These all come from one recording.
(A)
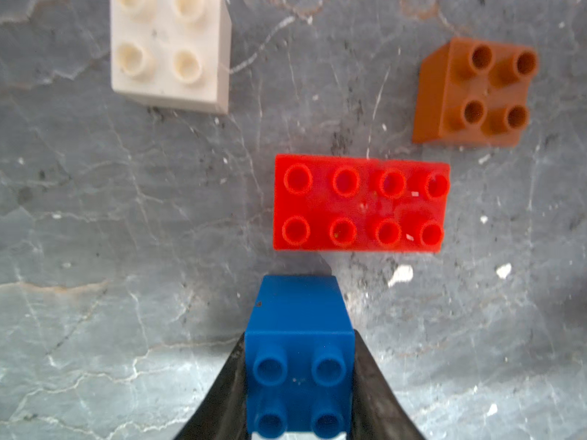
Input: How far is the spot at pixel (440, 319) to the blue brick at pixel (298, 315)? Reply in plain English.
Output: Around 8.1 cm, point to point.
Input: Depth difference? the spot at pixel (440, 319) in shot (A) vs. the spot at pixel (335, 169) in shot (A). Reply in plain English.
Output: Around 3.6 cm, I think.
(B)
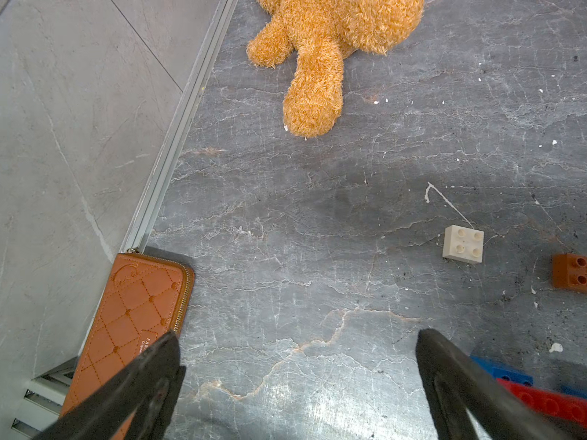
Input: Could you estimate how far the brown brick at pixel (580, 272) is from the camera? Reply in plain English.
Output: Estimated at 23.4 cm.
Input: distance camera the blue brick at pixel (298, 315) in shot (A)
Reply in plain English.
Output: Maybe 8.0 cm.
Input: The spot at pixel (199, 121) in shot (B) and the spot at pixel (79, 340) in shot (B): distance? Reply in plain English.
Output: That's roughly 34.5 cm.
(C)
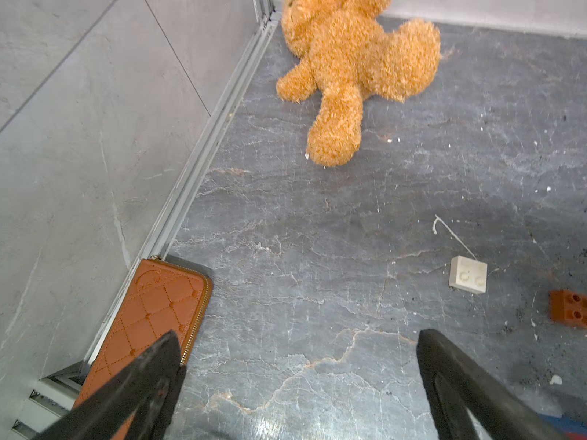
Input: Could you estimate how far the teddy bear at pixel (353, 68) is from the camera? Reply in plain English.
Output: It's 34.0 cm away.
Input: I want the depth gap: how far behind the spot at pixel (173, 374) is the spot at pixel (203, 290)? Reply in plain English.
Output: Estimated 21.3 cm.
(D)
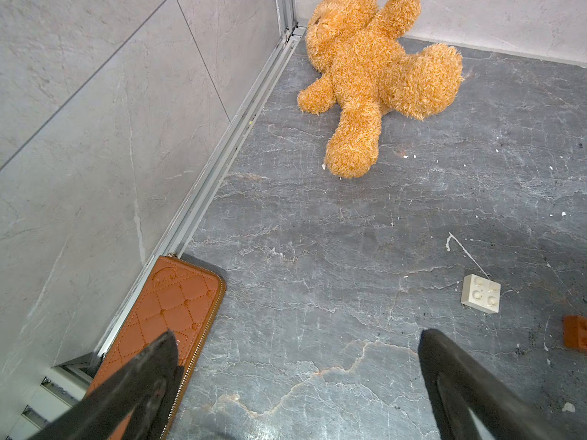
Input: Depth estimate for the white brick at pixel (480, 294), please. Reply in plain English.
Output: The depth is 28.0 cm.
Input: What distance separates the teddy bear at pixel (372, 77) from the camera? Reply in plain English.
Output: The teddy bear at pixel (372, 77) sits about 34.7 cm away.
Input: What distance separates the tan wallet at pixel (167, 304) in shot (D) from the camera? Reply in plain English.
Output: Depth: 30.8 cm.
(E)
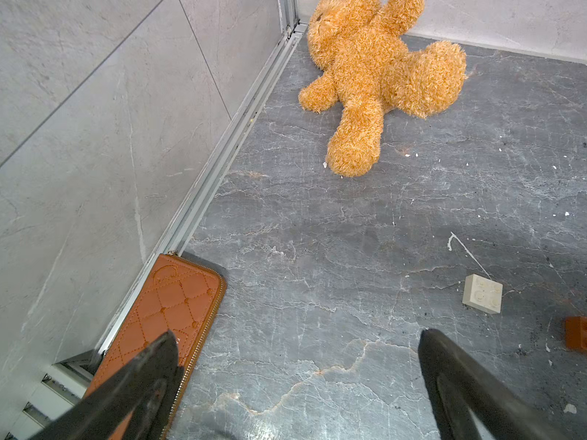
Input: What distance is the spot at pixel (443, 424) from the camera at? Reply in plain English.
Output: It's 8.1 cm away.
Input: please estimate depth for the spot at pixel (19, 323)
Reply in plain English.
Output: It's roughly 28.0 cm from the lens.
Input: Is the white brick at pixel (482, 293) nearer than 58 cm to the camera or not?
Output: yes
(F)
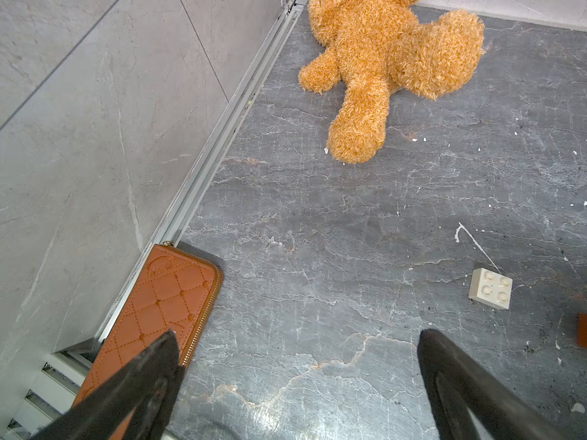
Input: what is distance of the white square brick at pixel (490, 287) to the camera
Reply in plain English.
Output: I'd say 26.3 cm.
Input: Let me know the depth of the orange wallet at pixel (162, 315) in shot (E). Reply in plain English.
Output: It's roughly 30.3 cm from the lens.
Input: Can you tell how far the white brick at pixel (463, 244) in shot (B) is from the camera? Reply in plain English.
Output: The camera is 25.7 cm from the white brick at pixel (463, 244) in shot (B).
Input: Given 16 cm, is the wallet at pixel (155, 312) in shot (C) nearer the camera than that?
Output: no
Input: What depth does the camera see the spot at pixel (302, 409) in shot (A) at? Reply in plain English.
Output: The camera is 7.3 cm from the spot at pixel (302, 409) in shot (A).
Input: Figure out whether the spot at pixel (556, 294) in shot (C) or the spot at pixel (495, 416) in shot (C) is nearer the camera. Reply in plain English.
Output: It's the spot at pixel (495, 416) in shot (C).
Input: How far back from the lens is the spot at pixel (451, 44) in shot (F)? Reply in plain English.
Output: It's 22.0 cm away.
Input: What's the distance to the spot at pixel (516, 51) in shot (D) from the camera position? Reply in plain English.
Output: 44.5 cm from the camera.
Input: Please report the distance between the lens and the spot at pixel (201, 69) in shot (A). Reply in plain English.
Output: Roughly 7.4 cm from the viewpoint.
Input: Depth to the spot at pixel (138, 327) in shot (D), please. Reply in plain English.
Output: Depth: 30.1 cm.
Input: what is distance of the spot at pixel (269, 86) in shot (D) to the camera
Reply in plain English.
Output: 47.5 cm or so.
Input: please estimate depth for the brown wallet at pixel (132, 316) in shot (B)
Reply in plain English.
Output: 28.8 cm, roughly.
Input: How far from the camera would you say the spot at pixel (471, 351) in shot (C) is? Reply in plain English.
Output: It's 27.2 cm away.
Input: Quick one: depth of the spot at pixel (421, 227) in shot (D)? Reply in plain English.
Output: The spot at pixel (421, 227) in shot (D) sits about 33.6 cm away.
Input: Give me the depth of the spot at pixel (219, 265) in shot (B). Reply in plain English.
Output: About 31.6 cm from the camera.
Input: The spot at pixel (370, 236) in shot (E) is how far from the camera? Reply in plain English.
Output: Approximately 33.8 cm.
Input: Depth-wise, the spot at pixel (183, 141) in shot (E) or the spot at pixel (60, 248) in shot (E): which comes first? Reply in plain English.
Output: The spot at pixel (60, 248) in shot (E), I think.
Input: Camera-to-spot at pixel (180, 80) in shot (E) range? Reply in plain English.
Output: That's 36.0 cm.
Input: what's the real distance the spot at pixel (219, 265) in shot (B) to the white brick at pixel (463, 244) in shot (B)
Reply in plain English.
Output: Close to 28.2 cm.
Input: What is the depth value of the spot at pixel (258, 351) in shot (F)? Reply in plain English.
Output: Roughly 29.6 cm from the viewpoint.
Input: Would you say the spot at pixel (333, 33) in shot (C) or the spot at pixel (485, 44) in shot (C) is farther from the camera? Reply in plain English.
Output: The spot at pixel (485, 44) in shot (C) is deeper.
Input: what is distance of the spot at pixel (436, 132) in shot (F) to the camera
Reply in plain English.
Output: Roughly 35.1 cm.
